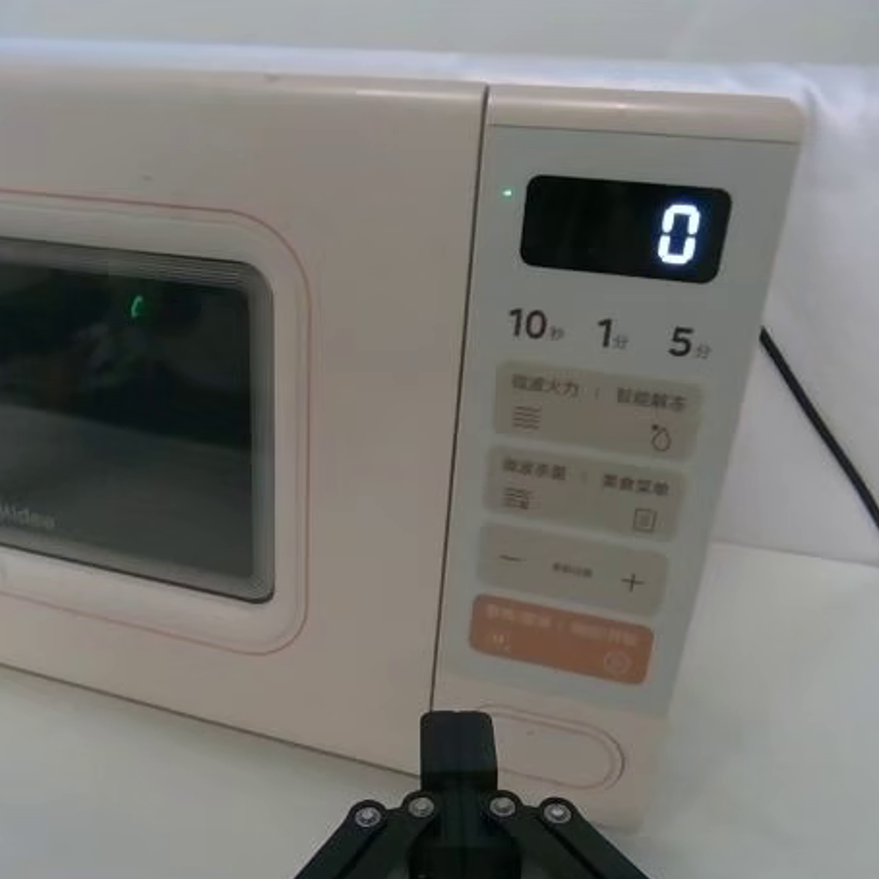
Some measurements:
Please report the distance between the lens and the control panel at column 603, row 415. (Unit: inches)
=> 8.6 inches
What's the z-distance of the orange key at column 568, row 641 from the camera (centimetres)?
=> 24.9 centimetres
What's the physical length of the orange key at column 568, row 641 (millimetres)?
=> 58 millimetres
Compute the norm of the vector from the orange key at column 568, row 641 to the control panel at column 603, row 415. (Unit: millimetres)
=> 78 millimetres
